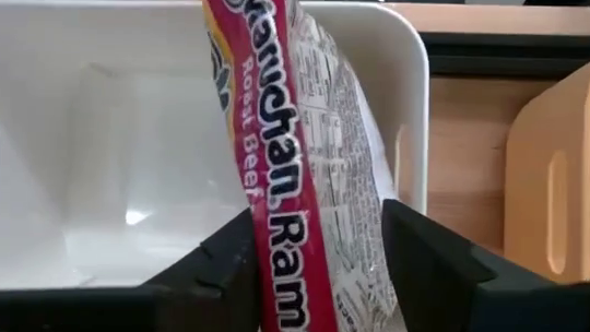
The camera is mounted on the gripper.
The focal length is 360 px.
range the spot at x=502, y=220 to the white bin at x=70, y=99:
10.1 in
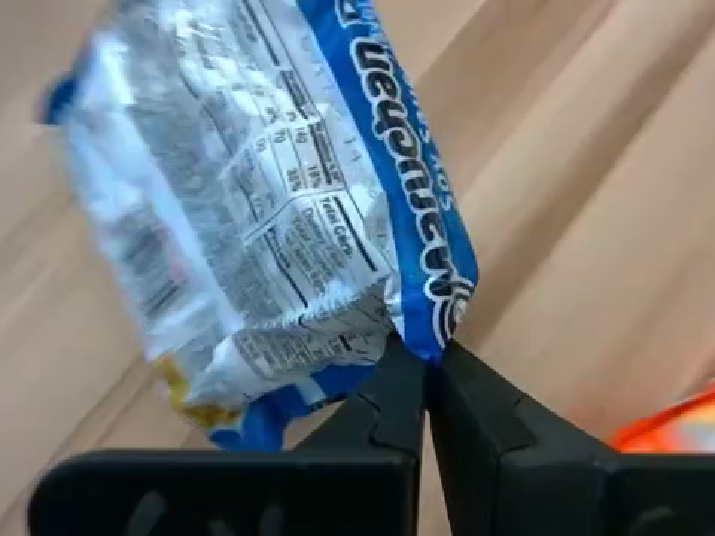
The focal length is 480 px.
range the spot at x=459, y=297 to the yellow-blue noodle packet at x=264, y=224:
1.8 in
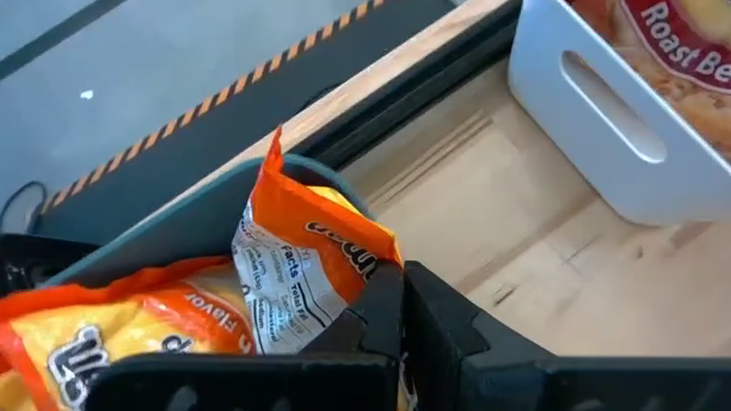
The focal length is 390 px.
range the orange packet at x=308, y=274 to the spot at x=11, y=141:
63.1 in
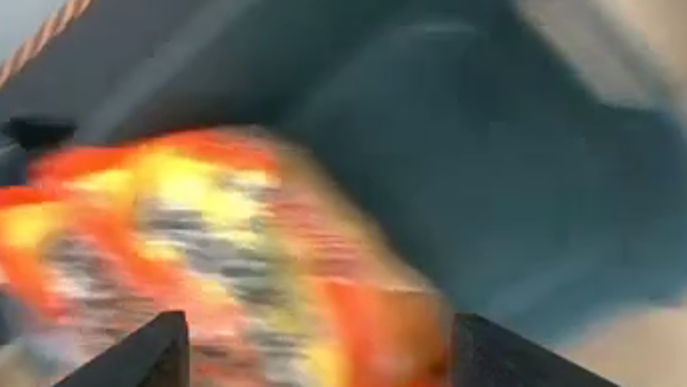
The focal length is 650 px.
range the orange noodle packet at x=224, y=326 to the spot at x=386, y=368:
2.0 in
